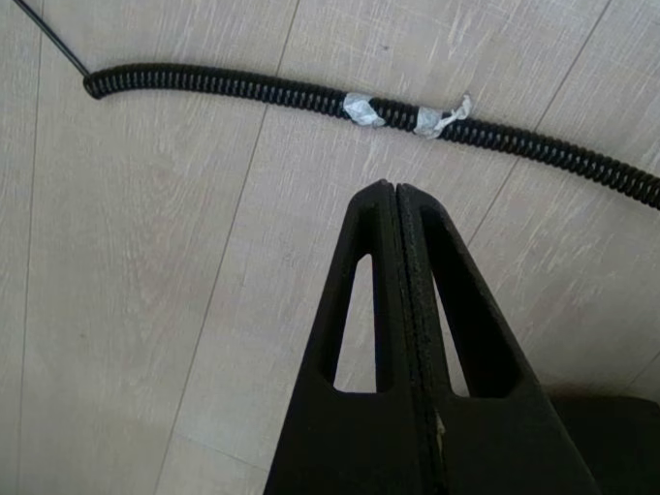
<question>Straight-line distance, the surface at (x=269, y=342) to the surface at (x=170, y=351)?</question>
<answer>Going straight from the surface at (x=269, y=342) to the surface at (x=170, y=351) covers 130 mm.</answer>
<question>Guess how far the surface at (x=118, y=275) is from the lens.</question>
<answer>The surface at (x=118, y=275) is at a depth of 701 mm.</answer>
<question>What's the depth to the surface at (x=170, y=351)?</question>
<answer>The surface at (x=170, y=351) has a depth from the camera of 749 mm.</answer>
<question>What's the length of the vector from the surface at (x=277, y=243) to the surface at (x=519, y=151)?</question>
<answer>Taking depth into account, the surface at (x=277, y=243) and the surface at (x=519, y=151) are 253 mm apart.</answer>
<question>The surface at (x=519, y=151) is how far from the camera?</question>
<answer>The surface at (x=519, y=151) has a depth from the camera of 494 mm.</answer>
